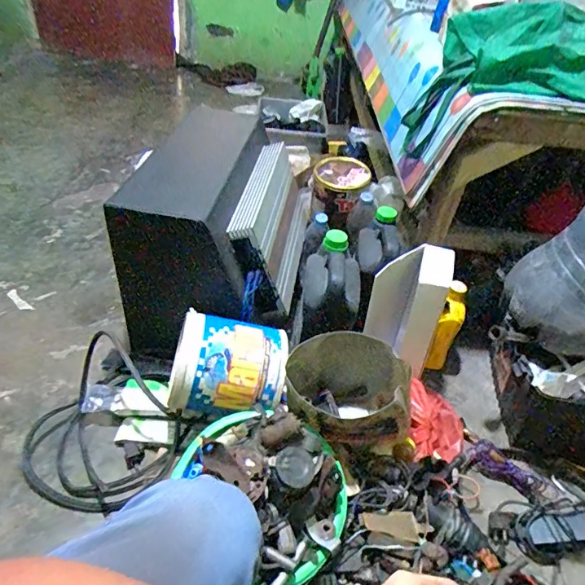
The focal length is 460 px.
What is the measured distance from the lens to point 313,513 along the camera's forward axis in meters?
0.694

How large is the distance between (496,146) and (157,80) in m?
1.909

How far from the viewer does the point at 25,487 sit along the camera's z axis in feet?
2.614

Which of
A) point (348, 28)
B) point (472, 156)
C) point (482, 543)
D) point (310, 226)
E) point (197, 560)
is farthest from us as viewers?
point (348, 28)

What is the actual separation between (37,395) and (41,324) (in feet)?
0.668

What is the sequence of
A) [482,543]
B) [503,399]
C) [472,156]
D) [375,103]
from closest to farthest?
1. [482,543]
2. [472,156]
3. [503,399]
4. [375,103]

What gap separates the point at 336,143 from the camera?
1.828 meters

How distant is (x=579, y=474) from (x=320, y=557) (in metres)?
0.574

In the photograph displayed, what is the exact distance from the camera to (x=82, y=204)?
56.81 inches

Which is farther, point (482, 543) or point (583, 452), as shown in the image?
point (583, 452)

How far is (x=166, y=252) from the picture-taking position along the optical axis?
0.877 metres

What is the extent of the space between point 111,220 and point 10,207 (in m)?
0.810

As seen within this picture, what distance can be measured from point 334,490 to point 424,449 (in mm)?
256

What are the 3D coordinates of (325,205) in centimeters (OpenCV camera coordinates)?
(8.5, -22.3, 117.5)

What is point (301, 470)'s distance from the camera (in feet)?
2.127

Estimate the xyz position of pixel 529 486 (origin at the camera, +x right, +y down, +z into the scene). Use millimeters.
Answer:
(466, 381, 901)

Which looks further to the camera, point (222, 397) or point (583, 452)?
point (583, 452)

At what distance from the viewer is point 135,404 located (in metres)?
0.903

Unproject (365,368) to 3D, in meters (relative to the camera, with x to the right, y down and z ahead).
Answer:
(0.131, 0.137, 0.825)

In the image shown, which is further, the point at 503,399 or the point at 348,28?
the point at 348,28

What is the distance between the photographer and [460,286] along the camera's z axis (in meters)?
1.025

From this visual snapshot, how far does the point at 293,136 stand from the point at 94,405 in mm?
1265

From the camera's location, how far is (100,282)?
1187mm
